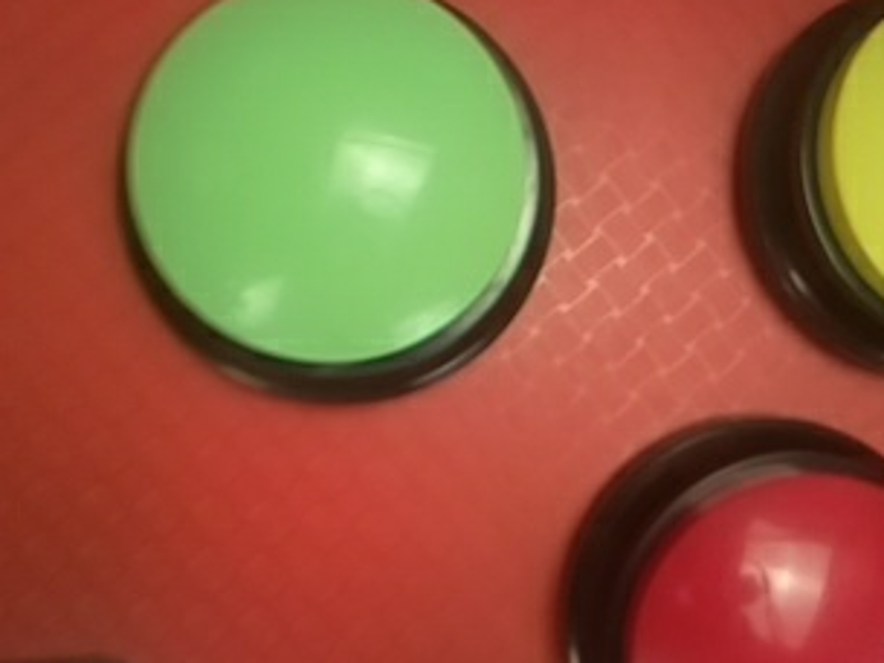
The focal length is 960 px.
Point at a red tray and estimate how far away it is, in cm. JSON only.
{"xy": [7, 470], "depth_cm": 19.0}
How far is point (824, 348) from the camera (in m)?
0.214
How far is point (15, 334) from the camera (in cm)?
19.0
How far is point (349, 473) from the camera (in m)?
0.201
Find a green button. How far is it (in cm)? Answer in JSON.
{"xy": [334, 166], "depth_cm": 16.7}
